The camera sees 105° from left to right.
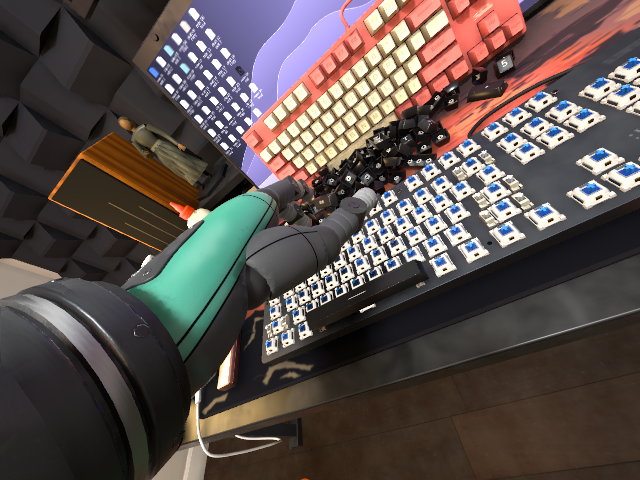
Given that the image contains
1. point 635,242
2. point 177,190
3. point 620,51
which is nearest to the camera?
point 635,242

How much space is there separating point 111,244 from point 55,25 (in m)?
0.706

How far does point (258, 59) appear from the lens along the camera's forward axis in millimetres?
331

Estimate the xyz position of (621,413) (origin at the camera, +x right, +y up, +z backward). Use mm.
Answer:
(686, -395, -556)

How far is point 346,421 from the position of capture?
917 mm

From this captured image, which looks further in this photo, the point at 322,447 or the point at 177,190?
the point at 322,447

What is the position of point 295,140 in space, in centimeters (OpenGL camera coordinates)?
(-3.6, 14.6, -35.9)

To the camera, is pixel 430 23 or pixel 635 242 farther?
pixel 430 23

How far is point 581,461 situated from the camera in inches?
21.93

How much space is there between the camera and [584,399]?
598mm

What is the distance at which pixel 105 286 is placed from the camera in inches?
2.62

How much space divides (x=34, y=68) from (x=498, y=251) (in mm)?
1038

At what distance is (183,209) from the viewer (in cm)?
47.6

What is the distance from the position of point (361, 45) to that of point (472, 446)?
96.9cm

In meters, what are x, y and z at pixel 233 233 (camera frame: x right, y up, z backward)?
(-0.035, 0.003, -0.099)

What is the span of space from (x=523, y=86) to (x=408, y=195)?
0.165 metres

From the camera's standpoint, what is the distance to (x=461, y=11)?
0.894ft

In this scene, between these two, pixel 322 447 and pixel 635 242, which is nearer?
pixel 635 242

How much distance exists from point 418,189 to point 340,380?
0.199 metres

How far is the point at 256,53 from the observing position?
1.075ft

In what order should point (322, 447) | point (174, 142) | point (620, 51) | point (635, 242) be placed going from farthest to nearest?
point (322, 447) → point (174, 142) → point (620, 51) → point (635, 242)

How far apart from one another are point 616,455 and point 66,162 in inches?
64.55

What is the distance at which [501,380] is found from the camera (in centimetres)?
70.8
